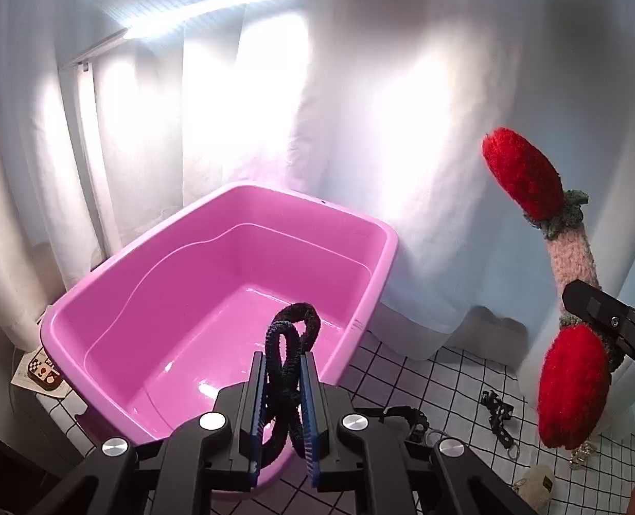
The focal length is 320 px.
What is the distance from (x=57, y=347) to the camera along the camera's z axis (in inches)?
7.30

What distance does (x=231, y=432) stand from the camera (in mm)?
71

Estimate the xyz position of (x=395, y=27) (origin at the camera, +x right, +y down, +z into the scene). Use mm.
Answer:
(106, -288, 309)

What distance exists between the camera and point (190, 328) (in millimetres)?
430

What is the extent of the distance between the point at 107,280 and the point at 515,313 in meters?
0.565

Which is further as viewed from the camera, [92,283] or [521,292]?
[521,292]

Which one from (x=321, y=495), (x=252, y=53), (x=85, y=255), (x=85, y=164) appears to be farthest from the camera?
(x=85, y=255)

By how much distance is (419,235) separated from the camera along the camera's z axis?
37.2cm

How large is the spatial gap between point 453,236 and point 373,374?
0.227 m

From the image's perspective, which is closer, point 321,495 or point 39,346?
point 321,495

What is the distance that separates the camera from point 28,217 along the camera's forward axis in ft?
1.109

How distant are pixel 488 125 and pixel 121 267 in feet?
1.322

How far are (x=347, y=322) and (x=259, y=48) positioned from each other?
41.2 cm

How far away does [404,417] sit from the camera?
35.9 centimetres

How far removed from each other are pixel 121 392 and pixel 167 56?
517mm

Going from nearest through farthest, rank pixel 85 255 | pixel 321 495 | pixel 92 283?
pixel 92 283, pixel 321 495, pixel 85 255

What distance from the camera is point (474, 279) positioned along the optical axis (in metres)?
0.379

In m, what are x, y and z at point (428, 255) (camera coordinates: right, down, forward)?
(0.137, -0.004, 0.373)

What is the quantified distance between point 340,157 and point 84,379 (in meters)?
0.416

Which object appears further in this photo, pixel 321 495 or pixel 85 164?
pixel 85 164

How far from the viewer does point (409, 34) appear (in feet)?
1.002

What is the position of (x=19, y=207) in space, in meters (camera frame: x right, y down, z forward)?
(-0.456, -0.092, 0.322)

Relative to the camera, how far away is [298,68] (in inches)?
12.92
